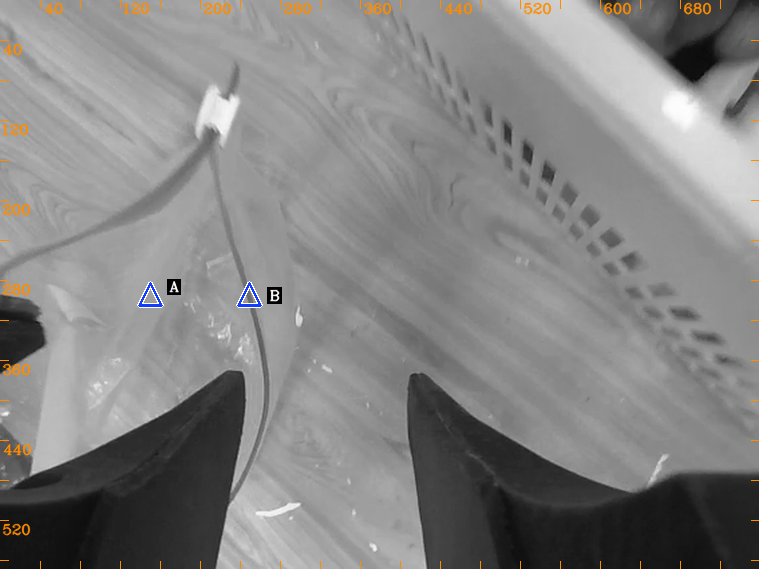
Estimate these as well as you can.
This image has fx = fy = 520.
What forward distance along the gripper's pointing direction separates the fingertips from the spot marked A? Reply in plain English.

The spot marked A is 195 mm ahead.

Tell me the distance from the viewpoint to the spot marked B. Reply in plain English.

Close to 389 mm.

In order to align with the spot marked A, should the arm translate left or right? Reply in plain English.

That's left.

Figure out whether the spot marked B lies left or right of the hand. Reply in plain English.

Going by the photo, left.

